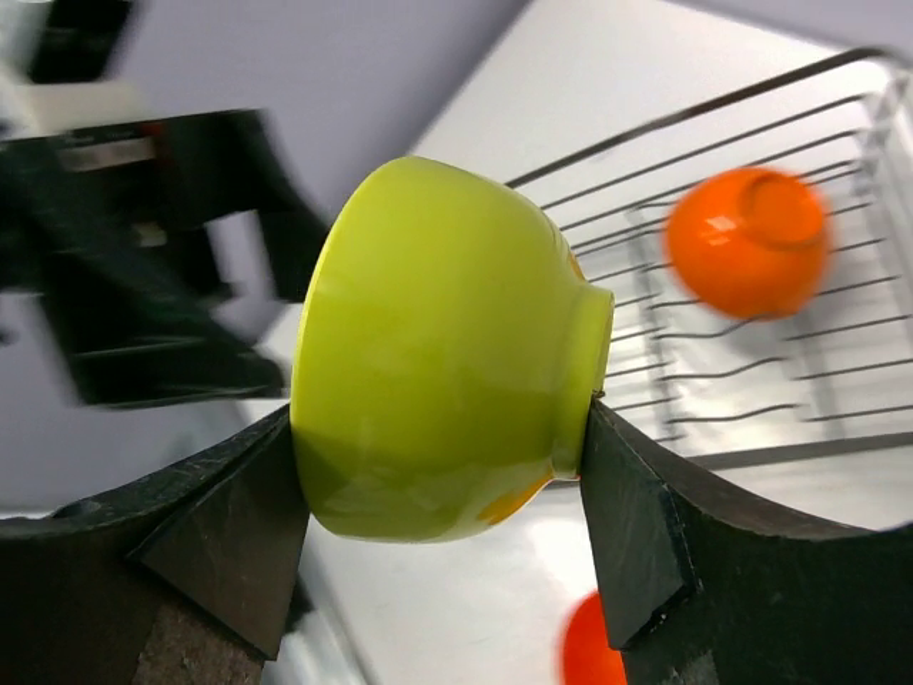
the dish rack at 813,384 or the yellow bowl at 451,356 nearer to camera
yellow bowl
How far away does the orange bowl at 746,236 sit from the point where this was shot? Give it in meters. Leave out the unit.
0.356
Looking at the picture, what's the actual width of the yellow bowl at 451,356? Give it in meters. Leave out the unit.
0.067
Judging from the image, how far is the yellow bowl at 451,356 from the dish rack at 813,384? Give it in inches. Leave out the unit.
15.1
